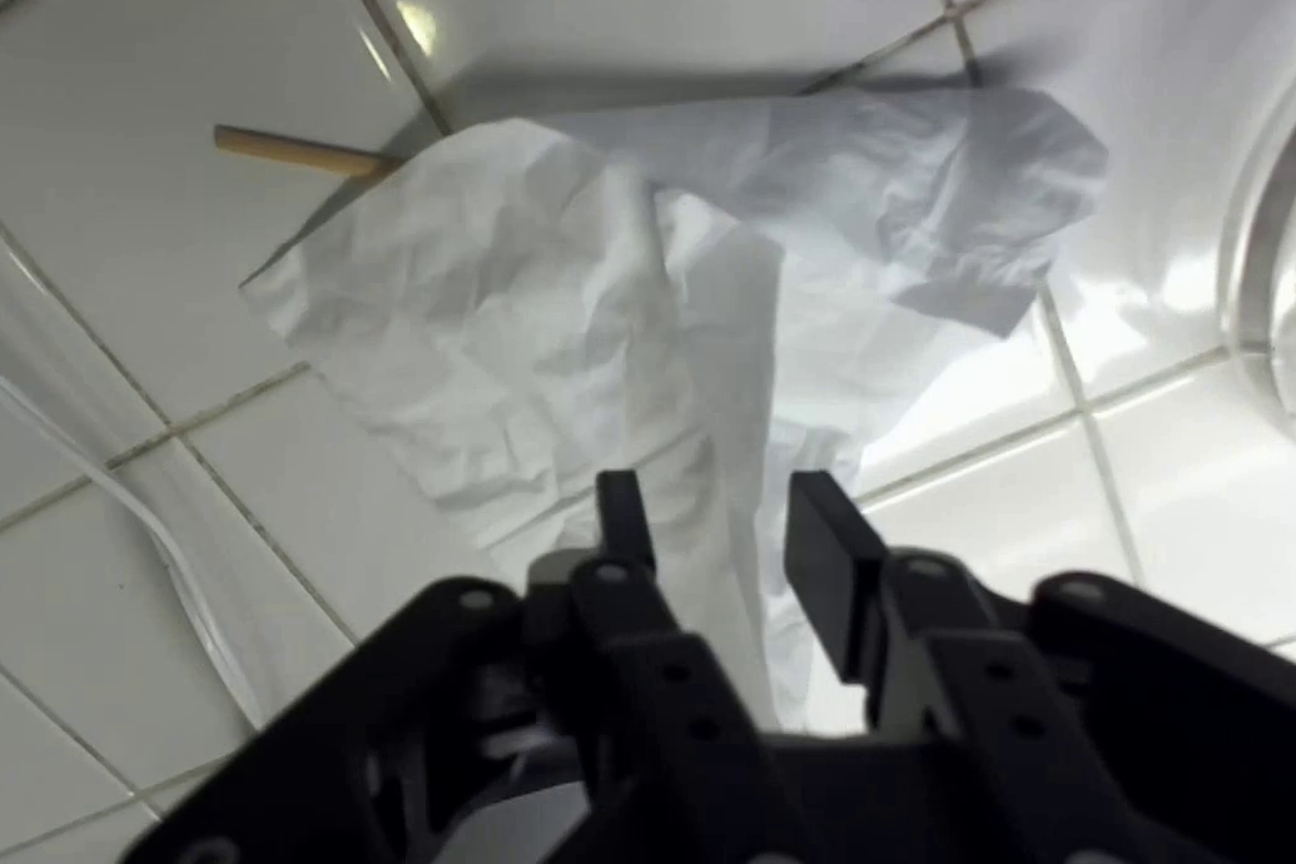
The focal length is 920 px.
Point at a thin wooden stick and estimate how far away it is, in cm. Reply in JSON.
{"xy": [248, 142], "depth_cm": 22.1}
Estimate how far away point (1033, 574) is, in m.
0.28
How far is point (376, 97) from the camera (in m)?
0.21
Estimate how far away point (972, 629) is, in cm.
11.1
